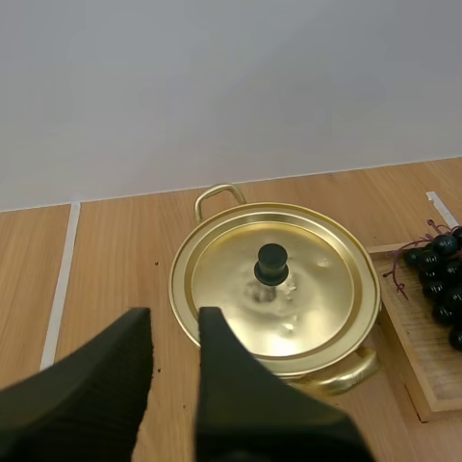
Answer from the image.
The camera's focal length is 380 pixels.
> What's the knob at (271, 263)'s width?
26 mm
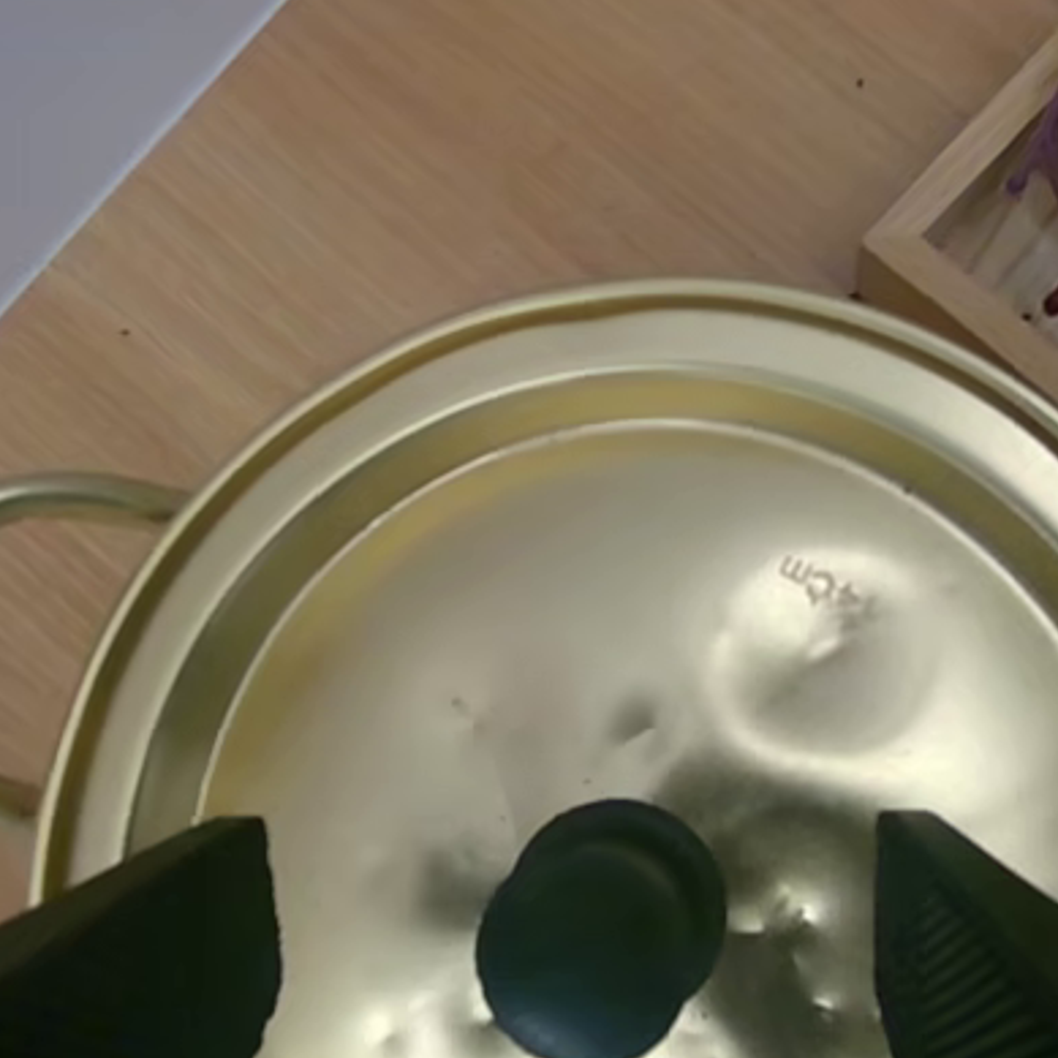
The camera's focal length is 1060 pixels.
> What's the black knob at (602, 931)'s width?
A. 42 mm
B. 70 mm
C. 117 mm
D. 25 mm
D
